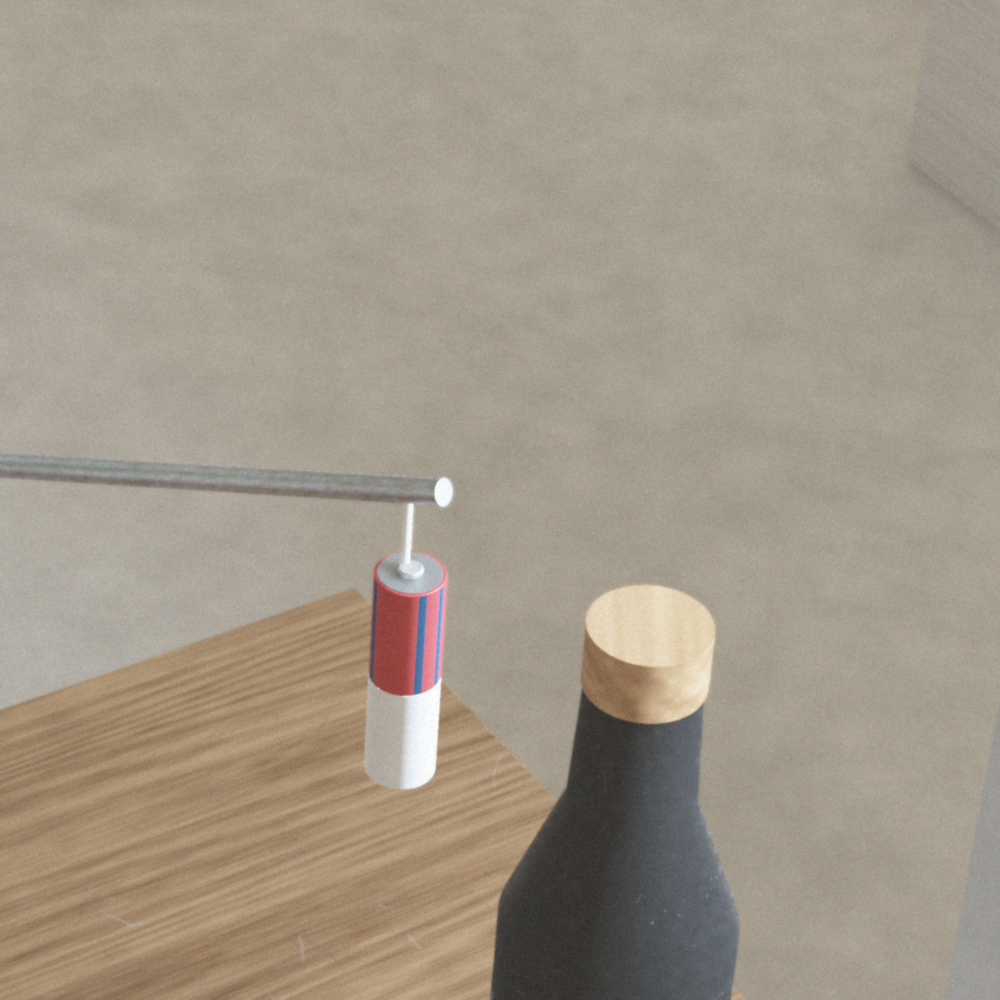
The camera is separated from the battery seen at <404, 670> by 2.3ft.
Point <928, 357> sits 9.4ft from the camera.
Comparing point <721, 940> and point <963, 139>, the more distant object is point <963, 139>.
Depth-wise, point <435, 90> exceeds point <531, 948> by 7.5ft.
